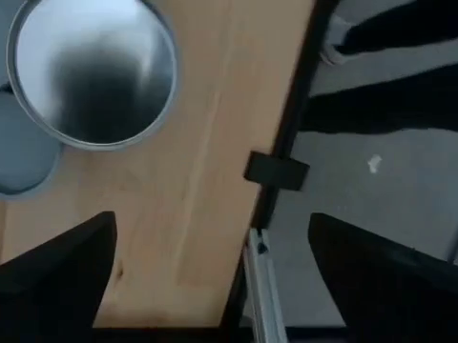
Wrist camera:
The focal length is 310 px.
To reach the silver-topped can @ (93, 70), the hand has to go left.
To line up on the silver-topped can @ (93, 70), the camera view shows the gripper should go up.
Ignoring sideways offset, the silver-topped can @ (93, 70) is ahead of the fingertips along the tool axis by six centimetres.
